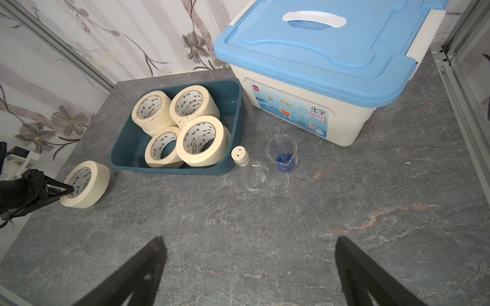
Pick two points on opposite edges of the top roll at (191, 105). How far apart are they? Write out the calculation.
Actual size ≈ 12.1 cm
Edges: (169, 112), (213, 99)
Size in the image = sqrt((213 - 169)^2 + (112 - 99)^2) = 46 px
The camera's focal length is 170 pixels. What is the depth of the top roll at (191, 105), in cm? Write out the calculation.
Depth = focal length * actual size / size in the image = 170 * 12.1 / 46 = 44.7 cm
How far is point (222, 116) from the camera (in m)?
0.510
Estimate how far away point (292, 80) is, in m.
0.263
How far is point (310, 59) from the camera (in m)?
0.262
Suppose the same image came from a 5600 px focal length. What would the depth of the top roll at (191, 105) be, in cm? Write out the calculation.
Depth = focal length * actual size / size in the image = 5600 * 12.1 / 46 = 1473.0 cm
